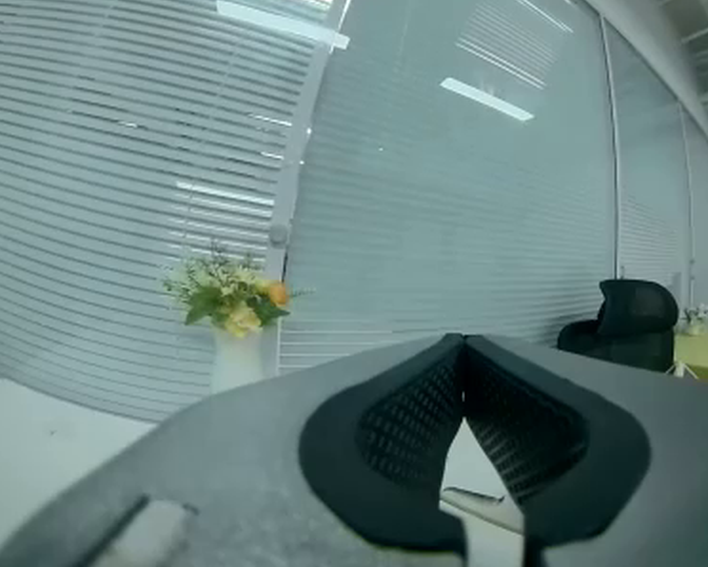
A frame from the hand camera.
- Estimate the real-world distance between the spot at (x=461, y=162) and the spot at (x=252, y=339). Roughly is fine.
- 540mm
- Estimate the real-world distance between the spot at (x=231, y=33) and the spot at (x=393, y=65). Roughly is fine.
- 349mm
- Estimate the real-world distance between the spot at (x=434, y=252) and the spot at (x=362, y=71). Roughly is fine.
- 423mm
